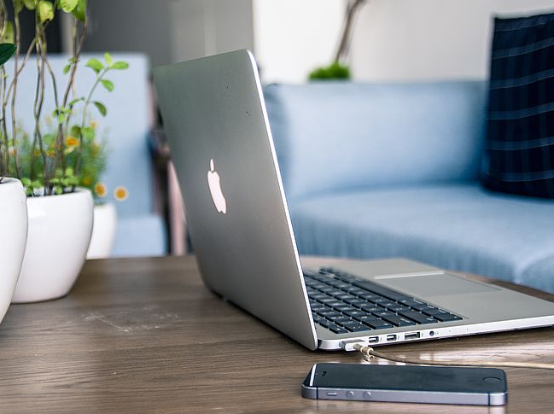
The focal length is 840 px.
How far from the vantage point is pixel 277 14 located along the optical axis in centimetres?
415

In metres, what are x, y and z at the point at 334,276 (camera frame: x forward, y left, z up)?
(1.01, -0.07, -0.08)

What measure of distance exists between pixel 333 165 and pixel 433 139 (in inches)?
12.1

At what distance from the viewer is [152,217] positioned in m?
2.37

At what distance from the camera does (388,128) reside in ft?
7.64

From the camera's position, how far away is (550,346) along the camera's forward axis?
727mm

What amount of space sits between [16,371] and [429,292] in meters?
0.44

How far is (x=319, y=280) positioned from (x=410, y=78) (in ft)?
9.32

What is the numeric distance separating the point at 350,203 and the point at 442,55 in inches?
62.2

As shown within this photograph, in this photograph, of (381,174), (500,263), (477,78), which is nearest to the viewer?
(500,263)

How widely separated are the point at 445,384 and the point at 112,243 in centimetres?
145

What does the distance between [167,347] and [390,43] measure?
324 cm

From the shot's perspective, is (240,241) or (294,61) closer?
(240,241)

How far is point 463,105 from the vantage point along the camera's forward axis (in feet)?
7.92

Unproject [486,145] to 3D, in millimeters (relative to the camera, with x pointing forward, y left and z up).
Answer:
(2168, -540, 158)

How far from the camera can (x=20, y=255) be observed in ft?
2.43

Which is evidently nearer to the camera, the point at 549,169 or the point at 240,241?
the point at 240,241

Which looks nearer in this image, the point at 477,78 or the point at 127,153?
the point at 127,153

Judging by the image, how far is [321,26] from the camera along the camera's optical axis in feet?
13.8

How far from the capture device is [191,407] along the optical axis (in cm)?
59

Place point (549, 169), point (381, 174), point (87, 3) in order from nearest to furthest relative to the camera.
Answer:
1. point (87, 3)
2. point (549, 169)
3. point (381, 174)

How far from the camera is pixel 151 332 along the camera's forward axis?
0.82 m

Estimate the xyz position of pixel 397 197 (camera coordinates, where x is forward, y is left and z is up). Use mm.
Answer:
(2093, -300, 23)
